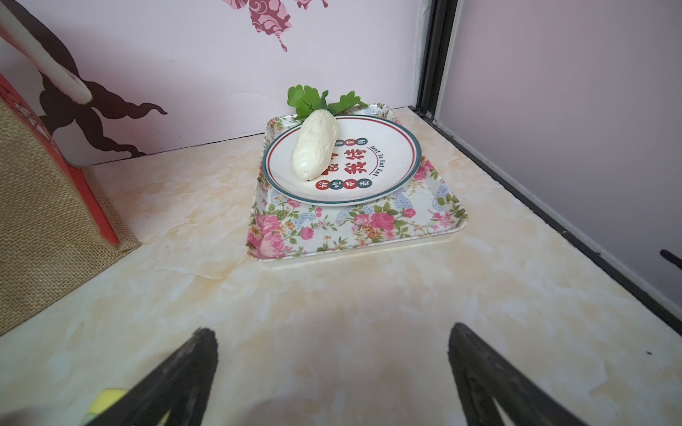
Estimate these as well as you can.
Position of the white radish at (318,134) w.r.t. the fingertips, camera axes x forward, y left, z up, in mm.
203, 18, 133

